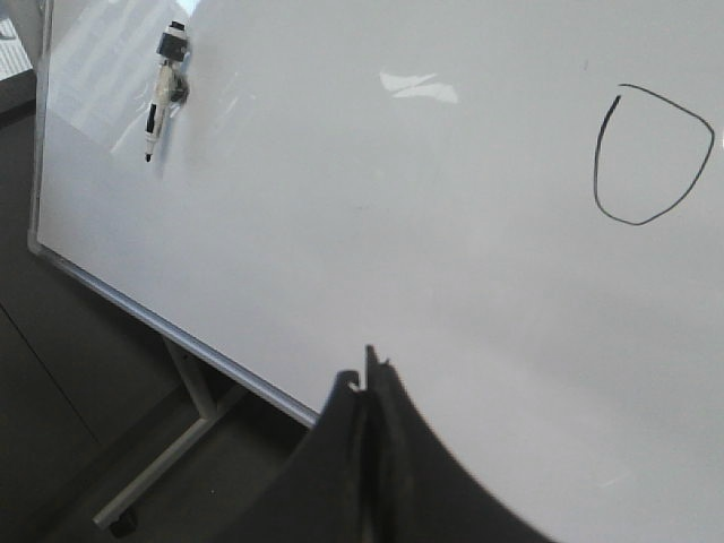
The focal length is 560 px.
Compute the depth of point 412,427 in camera coordinates.
[A] 87 mm
[B] 130 mm
[C] 192 mm
=> [A] 87 mm
Who's closer to the camera, point 403,286 or point 108,132?
[A] point 108,132
[B] point 403,286
=> [B] point 403,286
Which lies at a shorter distance from the camera: point 67,416 or point 174,178?
[A] point 174,178
[B] point 67,416
=> [A] point 174,178
Please determine how far apart point 67,416 and point 270,269 are.
[A] 1294 mm
[B] 477 mm
[C] 2131 mm
[D] 786 mm
=> [D] 786 mm
What's the range from the camera to point 178,401?
[A] 2682 mm
[B] 1290 mm
[C] 5573 mm
[D] 621 mm
=> [B] 1290 mm
From where this photo was taken, how far away is point 270,269?
[A] 253 mm
[B] 518 mm
[C] 1061 mm
[D] 2172 mm
=> [B] 518 mm
